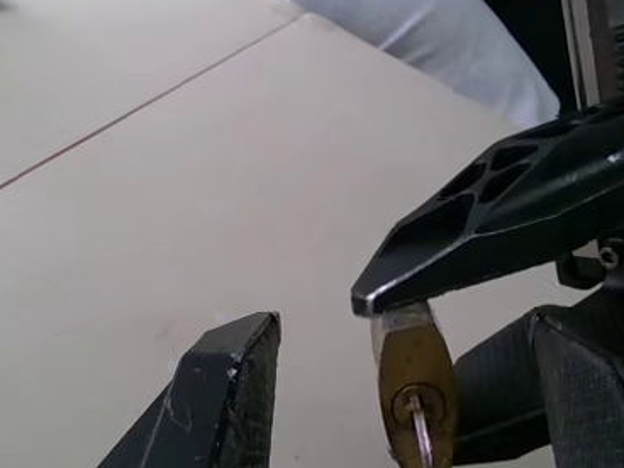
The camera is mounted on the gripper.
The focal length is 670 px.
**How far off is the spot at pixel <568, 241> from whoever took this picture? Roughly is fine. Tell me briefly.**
It's roughly 108 millimeters from the lens.

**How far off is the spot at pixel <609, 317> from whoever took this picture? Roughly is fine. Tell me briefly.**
It's roughly 134 millimeters from the lens.

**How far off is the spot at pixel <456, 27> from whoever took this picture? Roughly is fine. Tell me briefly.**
It's roughly 807 millimeters from the lens.

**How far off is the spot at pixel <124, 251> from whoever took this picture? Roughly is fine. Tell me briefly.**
It's roughly 274 millimeters from the lens.

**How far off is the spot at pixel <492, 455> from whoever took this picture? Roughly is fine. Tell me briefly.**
It's roughly 126 millimeters from the lens.

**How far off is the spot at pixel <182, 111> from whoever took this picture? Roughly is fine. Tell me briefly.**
It's roughly 385 millimeters from the lens.

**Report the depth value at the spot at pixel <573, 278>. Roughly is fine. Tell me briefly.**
Roughly 144 millimeters from the viewpoint.

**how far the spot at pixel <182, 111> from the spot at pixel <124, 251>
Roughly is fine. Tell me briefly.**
Just about 135 millimeters.

